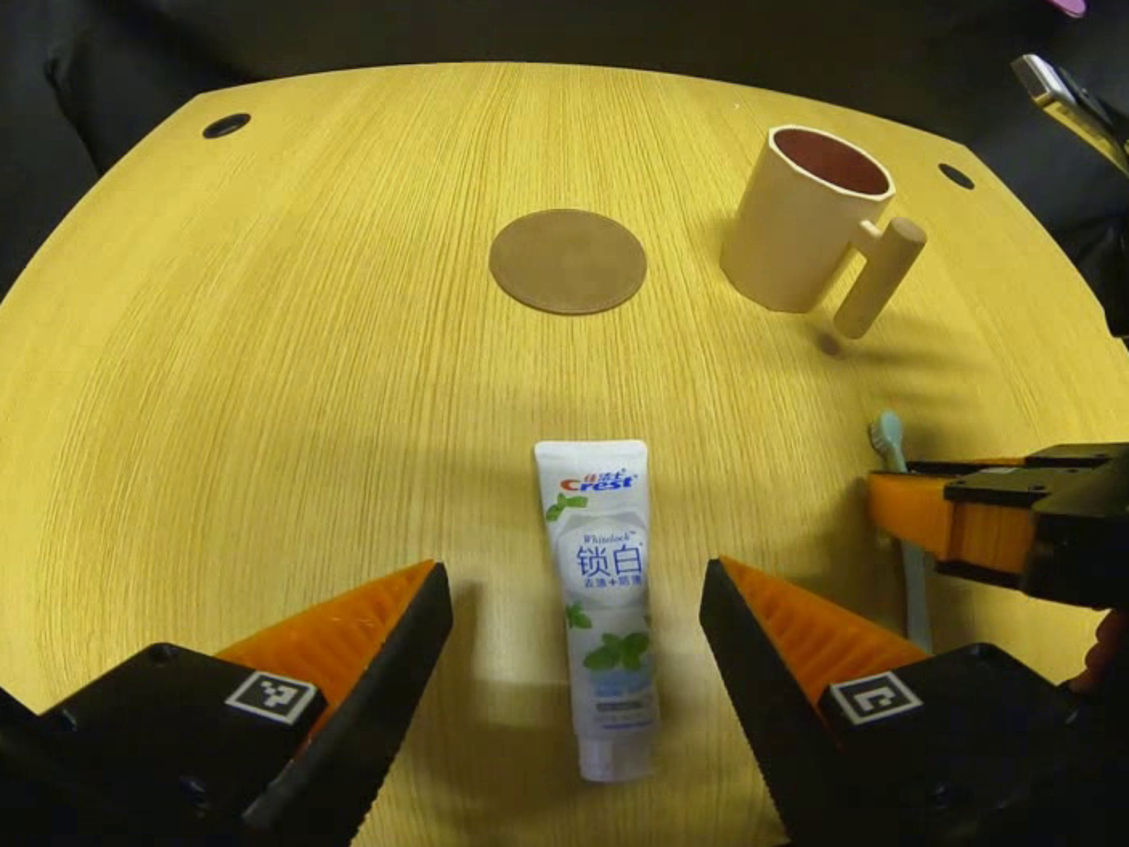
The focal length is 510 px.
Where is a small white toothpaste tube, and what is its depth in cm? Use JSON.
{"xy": [595, 473], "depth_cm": 18.1}
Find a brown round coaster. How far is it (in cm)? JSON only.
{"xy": [566, 251], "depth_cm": 26.5}
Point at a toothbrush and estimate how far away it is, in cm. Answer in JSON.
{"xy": [887, 433], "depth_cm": 21.2}
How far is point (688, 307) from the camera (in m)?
0.254
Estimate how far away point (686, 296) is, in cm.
25.8
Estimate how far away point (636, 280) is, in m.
0.258
